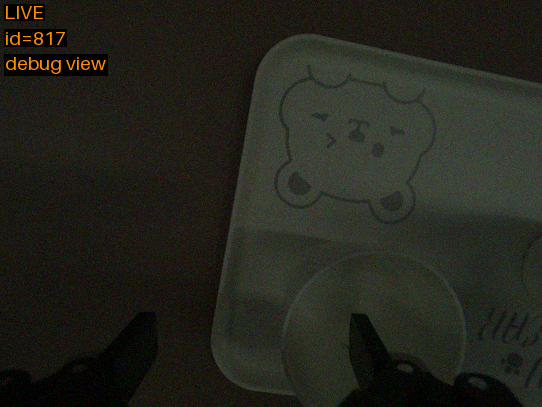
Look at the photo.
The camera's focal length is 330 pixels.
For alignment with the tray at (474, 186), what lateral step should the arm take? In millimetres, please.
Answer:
145 millimetres to the right
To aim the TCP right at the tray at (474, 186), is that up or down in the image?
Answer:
up
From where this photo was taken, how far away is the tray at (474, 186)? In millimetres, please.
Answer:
approx. 218 millimetres
